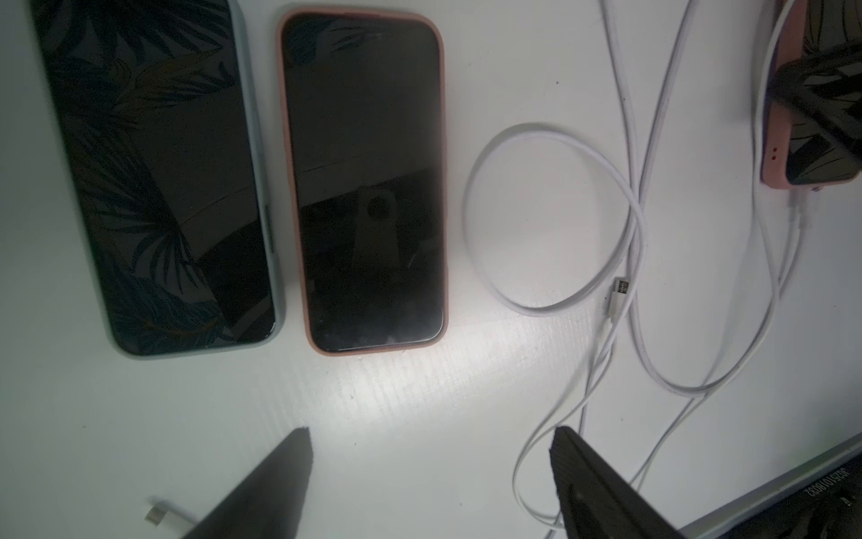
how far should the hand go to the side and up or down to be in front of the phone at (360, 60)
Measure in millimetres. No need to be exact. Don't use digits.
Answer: Left by thirty-one millimetres, then up by one hundred four millimetres
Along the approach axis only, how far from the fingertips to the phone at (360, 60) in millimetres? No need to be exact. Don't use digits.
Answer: Ninety-eight millimetres
